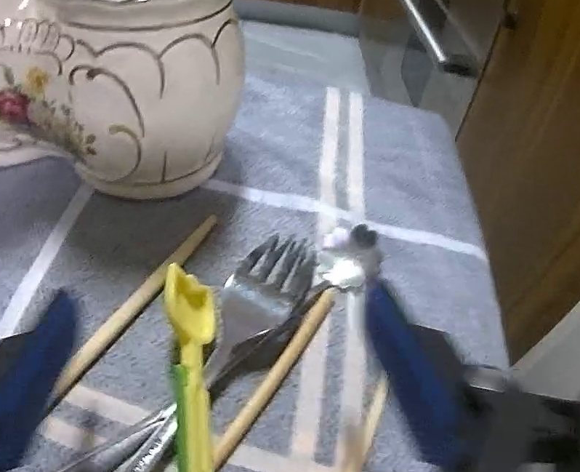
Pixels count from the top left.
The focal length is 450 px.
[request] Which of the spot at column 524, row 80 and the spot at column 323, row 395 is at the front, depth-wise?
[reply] The spot at column 323, row 395.
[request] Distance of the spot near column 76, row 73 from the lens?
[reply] 13.8 cm.
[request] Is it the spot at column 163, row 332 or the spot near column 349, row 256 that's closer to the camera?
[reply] The spot at column 163, row 332.
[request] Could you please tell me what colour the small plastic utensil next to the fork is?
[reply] It is yellow, with a green part lower down on its handle.
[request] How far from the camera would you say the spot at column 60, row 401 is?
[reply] 12.8 cm.
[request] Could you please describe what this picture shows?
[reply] It shows a gripper's view of cutlery and wooden sticks lying on a cloth-covered table, with a flower-decorated ceramic pot behind them.
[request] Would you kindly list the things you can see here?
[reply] I can see a metal fork, a small plastic utensil, some thin wooden sticks, other metal cutlery, a decorated ceramic pot, a patterned cloth and parts of the gripper.
